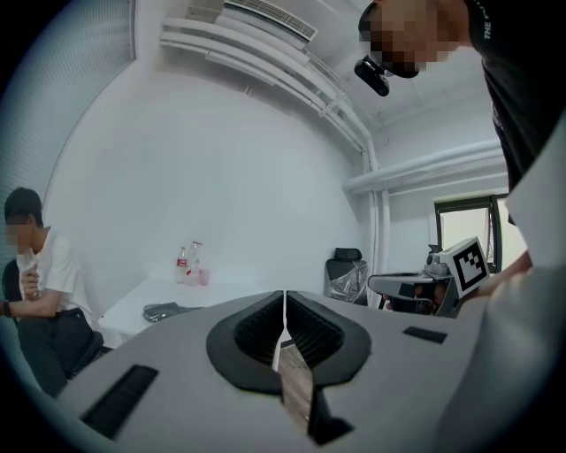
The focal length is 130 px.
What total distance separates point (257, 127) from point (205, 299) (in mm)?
1565

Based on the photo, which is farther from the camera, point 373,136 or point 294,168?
point 373,136

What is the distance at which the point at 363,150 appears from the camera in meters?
1.972

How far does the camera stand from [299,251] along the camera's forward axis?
54.15 inches

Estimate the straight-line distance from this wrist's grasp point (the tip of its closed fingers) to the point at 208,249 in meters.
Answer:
0.981

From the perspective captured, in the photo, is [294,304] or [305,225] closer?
[294,304]

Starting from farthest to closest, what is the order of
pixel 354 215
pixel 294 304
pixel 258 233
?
pixel 354 215, pixel 258 233, pixel 294 304

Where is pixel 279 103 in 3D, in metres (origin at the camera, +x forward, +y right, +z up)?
(1.417, -0.065, 1.620)

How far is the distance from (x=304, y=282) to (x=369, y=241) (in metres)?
1.201

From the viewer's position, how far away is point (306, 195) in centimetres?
150.3

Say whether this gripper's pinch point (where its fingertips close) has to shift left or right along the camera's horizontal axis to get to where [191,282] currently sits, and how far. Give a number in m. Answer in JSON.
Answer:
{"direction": "left", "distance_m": 0.635}

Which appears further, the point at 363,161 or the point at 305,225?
the point at 363,161

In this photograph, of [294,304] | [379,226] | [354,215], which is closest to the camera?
[294,304]

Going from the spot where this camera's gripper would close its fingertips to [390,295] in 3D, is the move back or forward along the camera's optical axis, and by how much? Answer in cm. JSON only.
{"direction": "forward", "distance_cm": 5.2}

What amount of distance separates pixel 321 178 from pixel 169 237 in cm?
174.7

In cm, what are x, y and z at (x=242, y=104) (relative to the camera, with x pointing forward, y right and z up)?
(113.3, -45.0, 132.1)

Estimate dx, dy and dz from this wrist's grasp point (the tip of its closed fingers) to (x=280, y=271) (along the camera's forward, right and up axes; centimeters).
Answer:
(112.2, -3.8, -38.2)

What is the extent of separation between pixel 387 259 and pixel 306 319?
83.28 inches

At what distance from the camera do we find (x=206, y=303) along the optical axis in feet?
1.880

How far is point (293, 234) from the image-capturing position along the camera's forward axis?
4.426 feet

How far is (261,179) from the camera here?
3.917ft

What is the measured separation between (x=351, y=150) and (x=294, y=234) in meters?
2.185

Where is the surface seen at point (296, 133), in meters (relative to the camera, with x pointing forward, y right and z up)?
(1.522, 0.165, 1.194)

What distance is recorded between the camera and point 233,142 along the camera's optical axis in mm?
1065

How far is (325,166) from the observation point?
176.6 centimetres

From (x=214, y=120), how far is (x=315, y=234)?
1.573 m

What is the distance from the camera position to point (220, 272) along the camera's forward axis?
937mm
